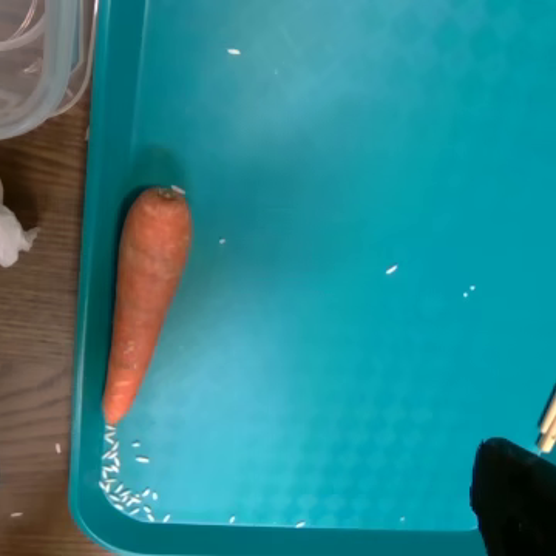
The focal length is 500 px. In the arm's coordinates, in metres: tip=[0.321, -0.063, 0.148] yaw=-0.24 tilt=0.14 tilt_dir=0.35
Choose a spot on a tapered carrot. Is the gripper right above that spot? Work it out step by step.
Tapered carrot: at (158, 232)
Spot straight below the gripper: (196, 231)
Gap right in the picture ~ -0.016 m
Gap up in the picture ~ 0.008 m
Picture right, in the arm's axes = (cos(yaw), sin(yaw)) = (cos(-0.24), sin(-0.24)) = (0.971, -0.238)
Picture up, in the arm's axes = (-sin(yaw), cos(yaw)) = (0.238, 0.971)
Move = gap right * picture right + gap up * picture up = -0.016 * (0.971, -0.238) + 0.008 * (0.238, 0.971) = (-0.014, 0.012) m
Goal = tip + move = (0.321, -0.063) + (-0.014, 0.012) = (0.307, -0.051) m
Length of the move = sqrt((-0.014)**2 + 0.012**2) = 0.018 m
Lined up (within 0.02 m)? 0.018 < 0.02, so yes
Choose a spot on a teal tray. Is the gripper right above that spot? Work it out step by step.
Teal tray: at (411, 145)
Spot straight below the gripper: (196, 231)
Gap right in the picture ~ 0.099 m
Gap up in the picture ~ 0.040 m
Picture right, in the arm's axes = (cos(yaw), sin(yaw)) = (cos(-0.24), sin(-0.24)) = (0.971, -0.238)
Picture up, in the arm's axes = (-sin(yaw), cos(yaw)) = (0.238, 0.971)
Move = gap right * picture right + gap up * picture up = 0.099 * (0.971, -0.238) + 0.040 * (0.238, 0.971) = (0.106, 0.015) m
Goal = tip + move = (0.321, -0.063) + (0.106, 0.015) = (0.427, -0.048) m
Length of the move = sqrt(0.106**2 + 0.015**2) = 0.107 m
Lined up (within 0.02 m)? 0.107 >= 0.02, so no
